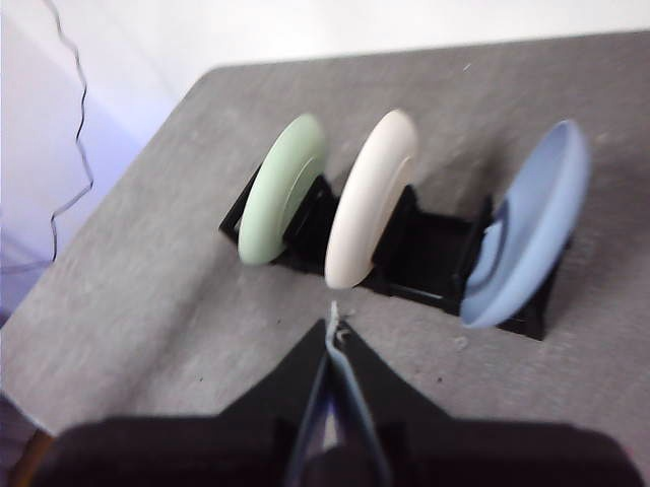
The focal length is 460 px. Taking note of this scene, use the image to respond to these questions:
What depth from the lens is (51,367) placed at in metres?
0.705

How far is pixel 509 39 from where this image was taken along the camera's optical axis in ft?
2.285

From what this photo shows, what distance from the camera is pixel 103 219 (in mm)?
889

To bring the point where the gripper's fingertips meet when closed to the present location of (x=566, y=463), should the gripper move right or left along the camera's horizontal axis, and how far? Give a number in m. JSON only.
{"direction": "right", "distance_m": 0.027}

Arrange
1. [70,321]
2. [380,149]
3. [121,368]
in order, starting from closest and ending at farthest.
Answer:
[380,149] → [121,368] → [70,321]

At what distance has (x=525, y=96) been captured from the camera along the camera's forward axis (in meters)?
0.618

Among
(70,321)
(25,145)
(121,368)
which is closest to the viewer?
(121,368)

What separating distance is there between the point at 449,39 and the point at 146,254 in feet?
2.003

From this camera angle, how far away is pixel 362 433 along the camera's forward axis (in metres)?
0.085

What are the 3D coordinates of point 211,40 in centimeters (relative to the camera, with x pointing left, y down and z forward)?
(26.5, -44.2, 100.5)

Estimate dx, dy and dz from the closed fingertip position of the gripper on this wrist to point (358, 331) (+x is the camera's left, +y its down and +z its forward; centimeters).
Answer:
(-2.9, 7.7, 39.2)

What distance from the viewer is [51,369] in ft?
2.308

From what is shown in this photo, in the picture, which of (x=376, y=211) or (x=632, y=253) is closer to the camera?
(x=376, y=211)

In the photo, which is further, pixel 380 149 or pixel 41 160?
pixel 41 160

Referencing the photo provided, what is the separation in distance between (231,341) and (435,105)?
1.470 feet

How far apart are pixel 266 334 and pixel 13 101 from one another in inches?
44.32

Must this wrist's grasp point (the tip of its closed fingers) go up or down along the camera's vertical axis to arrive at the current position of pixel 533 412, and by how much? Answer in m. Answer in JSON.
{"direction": "down", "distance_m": 0.125}

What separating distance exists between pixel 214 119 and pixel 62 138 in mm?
685

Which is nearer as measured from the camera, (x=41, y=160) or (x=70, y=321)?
(x=70, y=321)

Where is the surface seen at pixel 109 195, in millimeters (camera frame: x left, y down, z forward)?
(455, -95, 935)

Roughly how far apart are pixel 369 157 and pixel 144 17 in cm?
90.1

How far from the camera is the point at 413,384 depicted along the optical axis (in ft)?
1.526

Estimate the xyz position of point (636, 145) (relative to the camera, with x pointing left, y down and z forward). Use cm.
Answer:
(-33.5, -10.7, 50.8)

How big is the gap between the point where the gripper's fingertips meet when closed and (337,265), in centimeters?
28.8

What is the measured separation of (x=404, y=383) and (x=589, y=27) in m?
0.709

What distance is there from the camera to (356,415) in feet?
0.290

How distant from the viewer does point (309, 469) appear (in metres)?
0.094
